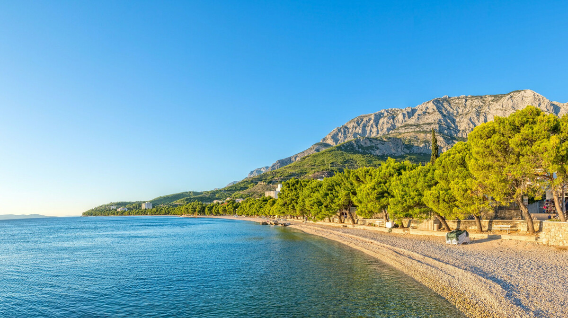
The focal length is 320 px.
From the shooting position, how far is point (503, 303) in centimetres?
1780

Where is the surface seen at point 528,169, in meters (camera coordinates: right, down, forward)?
(23.83, 0.99, 31.41)

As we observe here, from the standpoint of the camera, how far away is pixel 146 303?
2236 centimetres

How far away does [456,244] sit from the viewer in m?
37.5

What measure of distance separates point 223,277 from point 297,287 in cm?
849

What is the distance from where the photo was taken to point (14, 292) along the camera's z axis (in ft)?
86.6

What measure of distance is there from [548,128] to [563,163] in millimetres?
3581

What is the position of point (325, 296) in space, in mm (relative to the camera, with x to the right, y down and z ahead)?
(2859, 9524, 22281)

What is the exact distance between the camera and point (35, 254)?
165 ft

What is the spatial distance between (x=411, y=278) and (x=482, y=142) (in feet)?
57.4

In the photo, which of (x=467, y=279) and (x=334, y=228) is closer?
(x=467, y=279)

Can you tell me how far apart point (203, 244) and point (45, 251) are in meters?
26.1

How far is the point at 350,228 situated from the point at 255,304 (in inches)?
2084

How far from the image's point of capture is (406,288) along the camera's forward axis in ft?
77.6

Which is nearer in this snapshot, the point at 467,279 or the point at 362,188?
the point at 467,279

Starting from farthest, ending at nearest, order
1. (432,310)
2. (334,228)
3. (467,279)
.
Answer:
(334,228) → (467,279) → (432,310)

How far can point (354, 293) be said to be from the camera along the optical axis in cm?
2281

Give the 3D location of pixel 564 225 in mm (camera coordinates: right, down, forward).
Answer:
(25319, 6036, 29094)

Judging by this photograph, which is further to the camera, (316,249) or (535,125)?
(316,249)

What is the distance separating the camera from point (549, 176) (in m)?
31.9

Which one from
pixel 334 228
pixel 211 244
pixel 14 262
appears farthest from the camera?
pixel 334 228

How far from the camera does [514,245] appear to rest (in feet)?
109

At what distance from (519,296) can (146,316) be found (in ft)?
72.1
